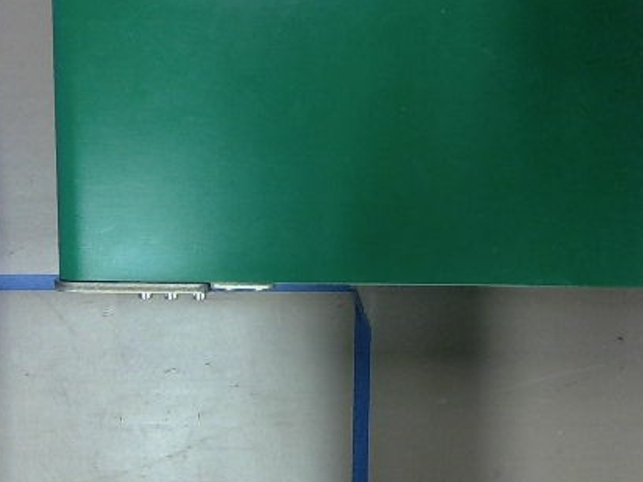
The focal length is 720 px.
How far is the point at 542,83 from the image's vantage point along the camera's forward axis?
14.57 inches

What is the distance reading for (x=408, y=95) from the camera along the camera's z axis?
37.0cm

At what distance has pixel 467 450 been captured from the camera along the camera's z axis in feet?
1.50

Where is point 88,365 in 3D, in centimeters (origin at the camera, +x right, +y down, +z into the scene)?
(-14.5, 7.8, 44.8)

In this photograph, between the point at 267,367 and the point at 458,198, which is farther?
the point at 267,367

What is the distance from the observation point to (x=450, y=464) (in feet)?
1.50

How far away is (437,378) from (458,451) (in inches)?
1.94

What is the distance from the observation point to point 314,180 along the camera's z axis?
37.2 cm

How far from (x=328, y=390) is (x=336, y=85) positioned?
19.2cm

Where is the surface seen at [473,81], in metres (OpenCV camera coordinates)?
(0.077, -0.081, 0.370)

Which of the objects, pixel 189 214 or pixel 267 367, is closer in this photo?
pixel 189 214

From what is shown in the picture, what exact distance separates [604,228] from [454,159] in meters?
0.09

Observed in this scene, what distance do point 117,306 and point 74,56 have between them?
0.509 feet

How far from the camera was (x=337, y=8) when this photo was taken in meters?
0.37

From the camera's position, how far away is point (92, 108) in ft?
1.21

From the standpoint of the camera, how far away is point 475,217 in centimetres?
37.4

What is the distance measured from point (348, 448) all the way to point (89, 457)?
0.535 ft

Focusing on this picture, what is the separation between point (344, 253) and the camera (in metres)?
0.37

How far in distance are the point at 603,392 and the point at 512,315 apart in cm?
7.6

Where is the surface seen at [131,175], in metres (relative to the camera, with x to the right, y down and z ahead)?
(-0.097, -0.033, 0.370)

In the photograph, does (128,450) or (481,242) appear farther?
(128,450)
